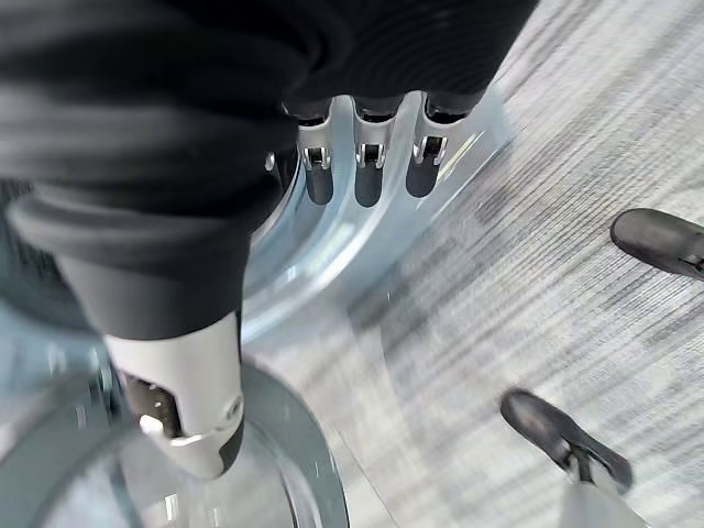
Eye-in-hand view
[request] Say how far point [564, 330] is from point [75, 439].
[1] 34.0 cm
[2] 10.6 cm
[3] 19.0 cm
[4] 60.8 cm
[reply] 4
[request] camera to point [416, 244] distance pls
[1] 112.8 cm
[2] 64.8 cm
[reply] 2
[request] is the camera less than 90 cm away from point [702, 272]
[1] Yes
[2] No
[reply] 1
